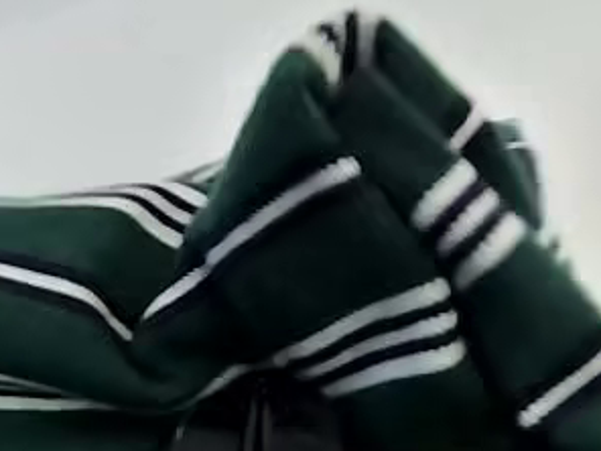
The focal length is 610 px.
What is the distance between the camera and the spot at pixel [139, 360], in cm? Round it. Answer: 9 cm
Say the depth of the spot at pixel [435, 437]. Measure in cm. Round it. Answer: 8 cm
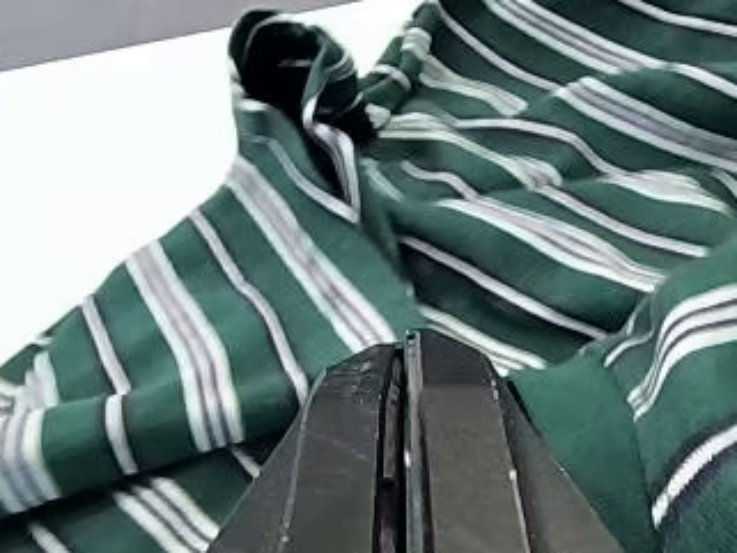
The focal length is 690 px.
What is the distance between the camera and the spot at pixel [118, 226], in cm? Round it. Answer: 28 cm
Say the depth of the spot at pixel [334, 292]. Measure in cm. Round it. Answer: 21 cm
